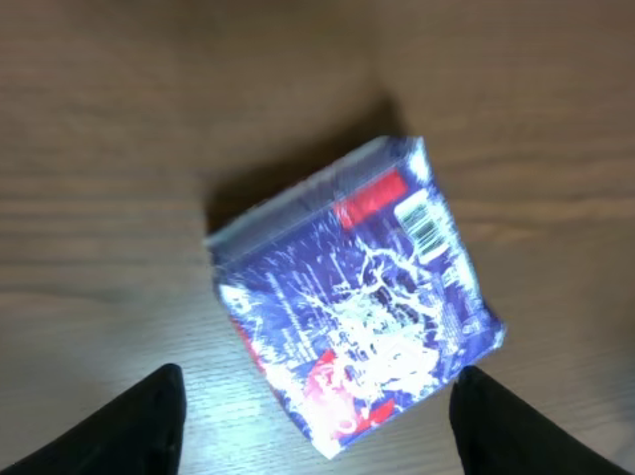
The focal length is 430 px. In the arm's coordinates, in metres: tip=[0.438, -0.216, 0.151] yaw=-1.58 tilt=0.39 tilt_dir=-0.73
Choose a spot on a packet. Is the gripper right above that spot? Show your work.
Packet: at (346, 281)
Spot straight below the gripper: (252, 272)
Gap right in the picture ≈ 0.042 m
Gap up in the picture ≈ -0.006 m
Picture right, in the arm's axes = (cos(yaw), sin(yaw)) = (cos(-1.58), sin(-1.58)) = (-0.009, -1.000)
Picture up, in the arm's axes = (-sin(yaw), cos(yaw)) = (1.000, -0.009)
Move = gap right × picture right + gap up × picture up = 0.042 × (-0.009, -1.000) + (-0.006) × (1.000, -0.009) = (-0.006, -0.042) m
Target = tip + move = (0.438, -0.216) + (-0.006, -0.042) = (0.432, -0.258) m
Length of the move = √((-0.006)² + (-0.042)²) = 0.042 m
Lined up (within 0.02 m)? 0.042 ≥ 0.02, so no
